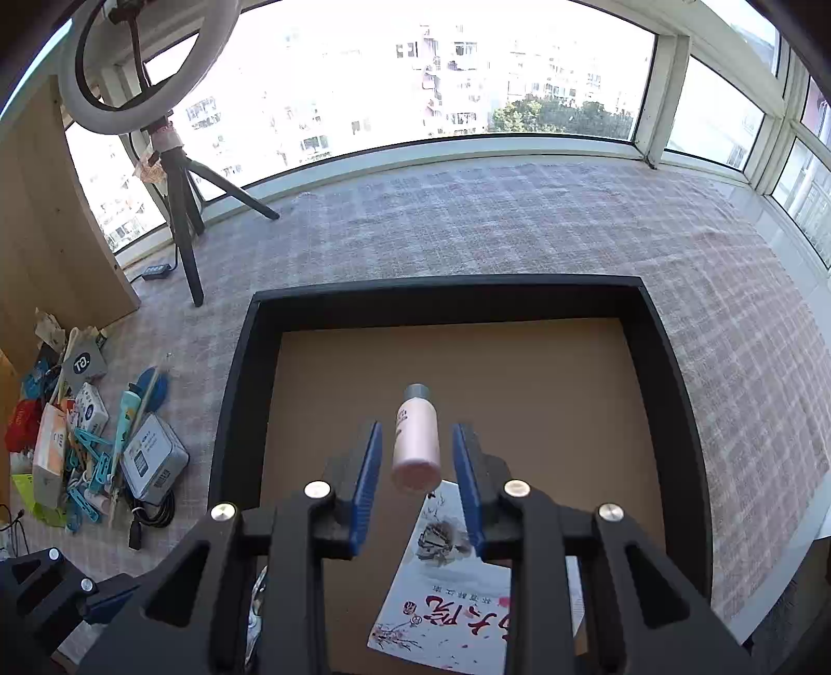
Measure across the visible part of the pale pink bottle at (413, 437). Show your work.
Real size: about 1.6 cm
Endpoints: (396, 437), (438, 437)
Size in the image = 438 - 396 = 42 px
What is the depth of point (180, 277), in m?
0.351
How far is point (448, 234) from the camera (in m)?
0.343
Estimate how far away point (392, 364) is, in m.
0.261
